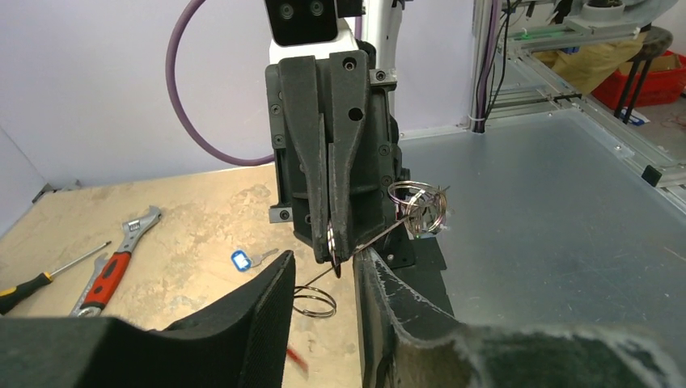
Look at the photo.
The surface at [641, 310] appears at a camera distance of 42.6 cm.
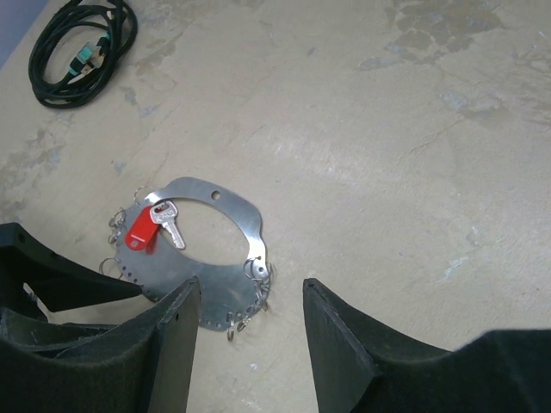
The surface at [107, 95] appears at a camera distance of 44.6 cm.
